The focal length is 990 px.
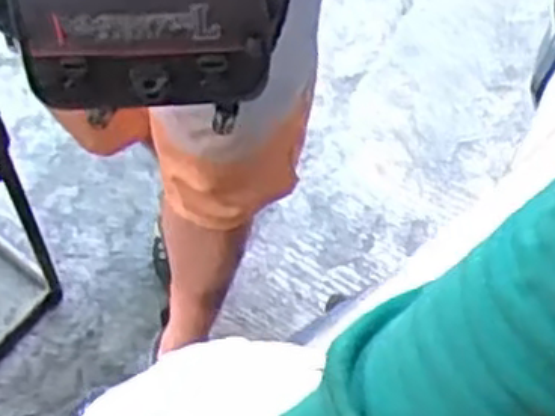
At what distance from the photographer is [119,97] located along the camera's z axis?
89.2cm

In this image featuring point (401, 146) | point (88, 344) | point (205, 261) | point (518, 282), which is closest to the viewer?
point (518, 282)

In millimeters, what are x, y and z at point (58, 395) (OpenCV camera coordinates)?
(-317, 272, 1453)

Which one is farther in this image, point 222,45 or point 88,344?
point 88,344

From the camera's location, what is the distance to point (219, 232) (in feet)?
4.082

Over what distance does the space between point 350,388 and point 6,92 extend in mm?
1405

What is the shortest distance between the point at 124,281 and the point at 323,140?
40.4 cm

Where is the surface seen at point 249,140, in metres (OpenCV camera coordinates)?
(-0.031, -0.075, 1.112)

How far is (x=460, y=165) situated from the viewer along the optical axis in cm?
162.2

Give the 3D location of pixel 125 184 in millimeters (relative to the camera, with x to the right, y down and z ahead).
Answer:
(-246, -38, 1634)

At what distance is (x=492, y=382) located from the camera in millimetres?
390

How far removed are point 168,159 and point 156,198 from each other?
1.502 ft

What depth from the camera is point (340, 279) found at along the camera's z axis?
154.3 centimetres

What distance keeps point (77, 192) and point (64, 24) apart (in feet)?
2.696

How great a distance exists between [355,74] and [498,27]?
0.925 ft

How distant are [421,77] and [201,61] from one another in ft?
3.028

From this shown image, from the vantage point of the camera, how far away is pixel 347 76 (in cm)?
170.7

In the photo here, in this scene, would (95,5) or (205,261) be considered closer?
(95,5)

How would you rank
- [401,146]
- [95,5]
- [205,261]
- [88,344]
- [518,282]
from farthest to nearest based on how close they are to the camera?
[401,146] → [88,344] → [205,261] → [95,5] → [518,282]

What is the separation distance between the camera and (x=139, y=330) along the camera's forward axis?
150.0 cm

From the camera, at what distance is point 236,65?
2.806 feet

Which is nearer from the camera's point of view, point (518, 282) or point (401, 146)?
point (518, 282)

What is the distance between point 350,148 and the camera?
165.1 cm
